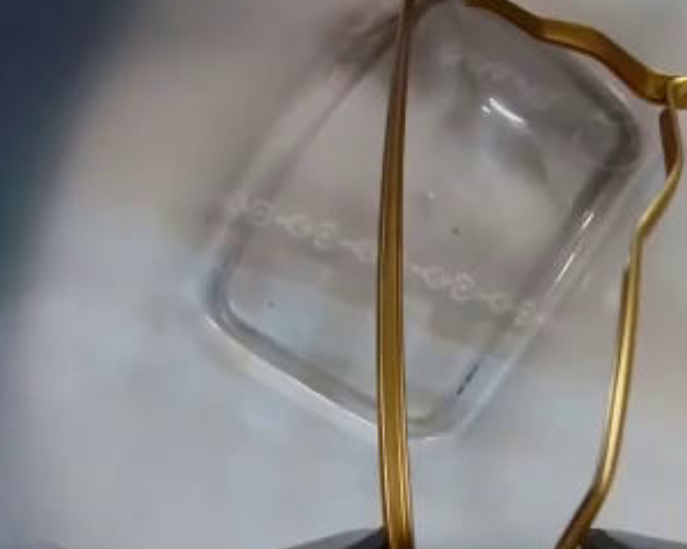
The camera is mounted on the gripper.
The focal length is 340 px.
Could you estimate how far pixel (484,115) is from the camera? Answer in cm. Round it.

24 centimeters

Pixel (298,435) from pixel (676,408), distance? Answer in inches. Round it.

13 inches

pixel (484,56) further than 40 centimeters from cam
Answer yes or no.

no

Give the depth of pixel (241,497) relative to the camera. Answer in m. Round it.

0.28 meters

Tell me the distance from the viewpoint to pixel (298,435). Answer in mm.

268 millimeters

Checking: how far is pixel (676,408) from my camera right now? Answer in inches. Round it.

8 inches

